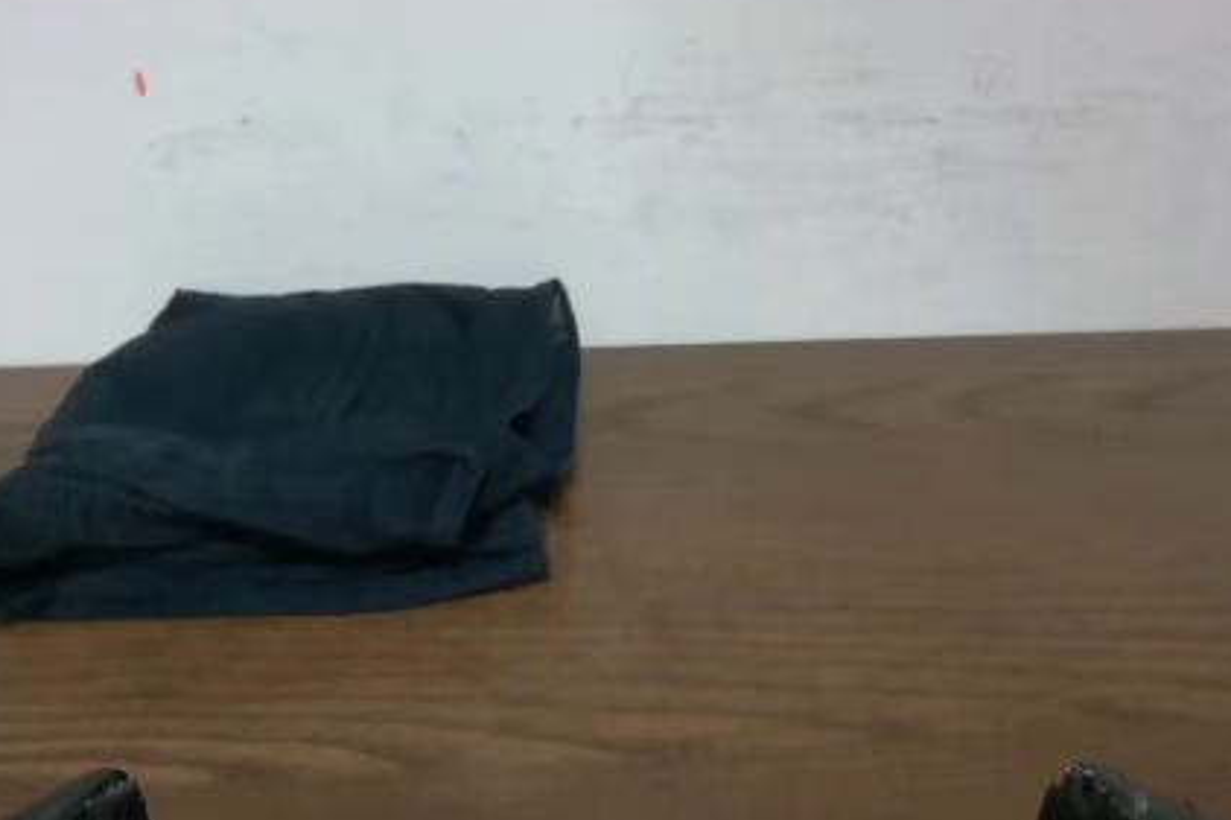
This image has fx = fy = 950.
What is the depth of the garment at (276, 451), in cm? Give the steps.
Actual span: about 24.0 cm
Opposite edges: (24, 459), (572, 442)
Span in the image = sqrt((572 - 24)^2 + (459 - 442)^2) = 548 px
Depth = focal length * actual span / span in the image = 950 * 24.0 / 548 = 41.6 cm
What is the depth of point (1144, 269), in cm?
62.0
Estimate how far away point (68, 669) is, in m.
0.359
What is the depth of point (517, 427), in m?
0.460
